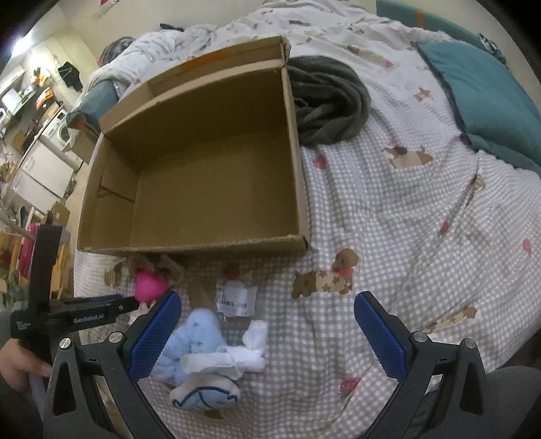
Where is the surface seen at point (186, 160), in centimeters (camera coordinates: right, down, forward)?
(-12.7, -11.4, 28.8)

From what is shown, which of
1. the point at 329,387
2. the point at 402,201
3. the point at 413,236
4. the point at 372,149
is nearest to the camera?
the point at 329,387

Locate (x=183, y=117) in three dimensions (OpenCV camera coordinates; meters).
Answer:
(-0.113, -0.154, 0.226)

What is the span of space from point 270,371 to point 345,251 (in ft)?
0.436

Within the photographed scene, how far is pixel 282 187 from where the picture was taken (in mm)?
243

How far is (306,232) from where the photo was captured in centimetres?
15.7

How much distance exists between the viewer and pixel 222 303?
0.671 feet

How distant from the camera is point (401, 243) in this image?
0.614 feet

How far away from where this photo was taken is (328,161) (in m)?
0.247

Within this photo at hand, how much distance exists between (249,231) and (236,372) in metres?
0.151

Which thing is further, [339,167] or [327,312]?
[339,167]

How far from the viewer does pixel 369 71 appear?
310 millimetres

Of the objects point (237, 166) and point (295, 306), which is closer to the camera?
point (295, 306)

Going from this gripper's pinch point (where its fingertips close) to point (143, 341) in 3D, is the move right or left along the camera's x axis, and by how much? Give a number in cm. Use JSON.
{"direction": "left", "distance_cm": 5.2}

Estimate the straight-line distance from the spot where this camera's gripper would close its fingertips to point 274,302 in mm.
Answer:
75

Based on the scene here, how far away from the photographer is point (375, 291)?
16.8 cm

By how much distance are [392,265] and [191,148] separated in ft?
1.028

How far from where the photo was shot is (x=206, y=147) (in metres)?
0.284

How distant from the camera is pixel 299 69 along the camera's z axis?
0.246 metres

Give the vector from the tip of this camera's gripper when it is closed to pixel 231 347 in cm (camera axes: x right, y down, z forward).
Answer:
(-3.2, 5.8, 2.3)

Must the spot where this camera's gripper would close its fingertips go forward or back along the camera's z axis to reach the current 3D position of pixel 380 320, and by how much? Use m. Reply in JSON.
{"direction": "back", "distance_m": 0.053}

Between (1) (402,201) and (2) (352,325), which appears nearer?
(2) (352,325)

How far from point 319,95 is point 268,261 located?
0.241 m

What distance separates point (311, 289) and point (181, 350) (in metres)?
0.139

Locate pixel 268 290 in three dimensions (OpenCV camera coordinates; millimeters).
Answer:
(0, 57, 208)

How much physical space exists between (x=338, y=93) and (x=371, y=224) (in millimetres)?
186

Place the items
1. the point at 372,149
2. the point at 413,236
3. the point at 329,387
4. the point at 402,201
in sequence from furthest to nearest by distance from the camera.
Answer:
the point at 372,149 → the point at 402,201 → the point at 413,236 → the point at 329,387
